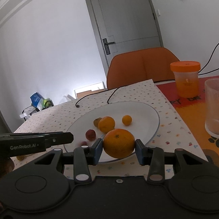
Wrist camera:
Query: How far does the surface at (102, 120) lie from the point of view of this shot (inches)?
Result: Its depth is about 11 inches.
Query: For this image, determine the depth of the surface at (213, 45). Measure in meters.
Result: Looks like 0.53 meters.
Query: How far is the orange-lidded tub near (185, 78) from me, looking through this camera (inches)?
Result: That's 12 inches.
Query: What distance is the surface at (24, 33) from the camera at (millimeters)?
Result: 1489 millimeters, roughly.
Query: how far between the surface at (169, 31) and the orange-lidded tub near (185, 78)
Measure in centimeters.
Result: Approximately 124 centimeters.
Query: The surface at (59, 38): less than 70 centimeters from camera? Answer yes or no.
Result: no
